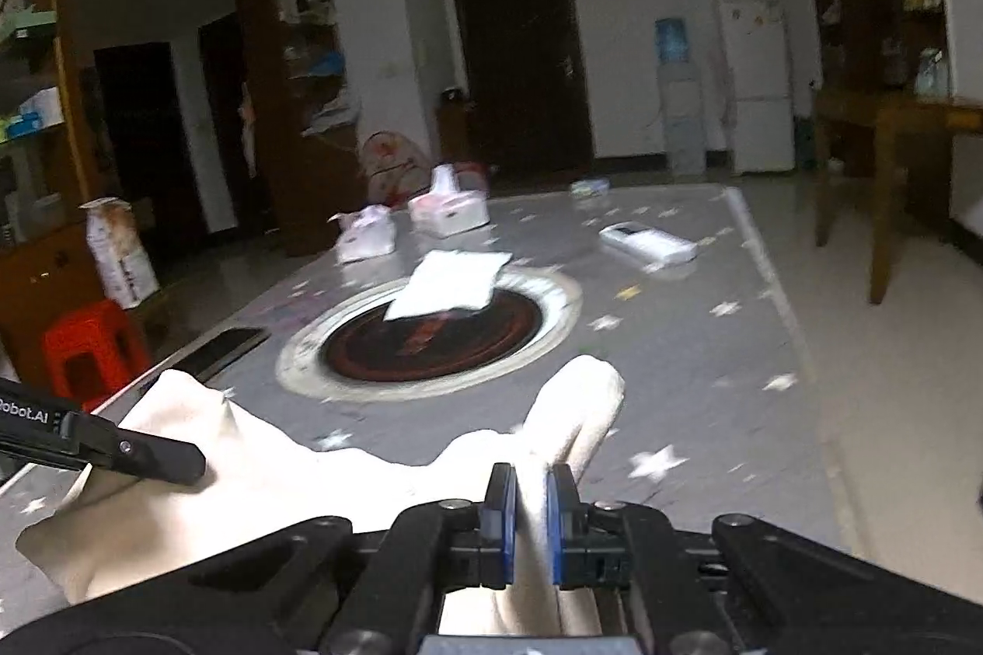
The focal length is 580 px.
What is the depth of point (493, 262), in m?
0.72
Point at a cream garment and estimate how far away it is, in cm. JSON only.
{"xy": [120, 531], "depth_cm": 19.0}
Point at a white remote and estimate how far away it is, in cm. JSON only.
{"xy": [651, 244], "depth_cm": 68.0}
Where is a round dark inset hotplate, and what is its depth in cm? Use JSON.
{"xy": [371, 349], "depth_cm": 56.1}
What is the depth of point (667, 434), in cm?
35.9
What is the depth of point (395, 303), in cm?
65.7
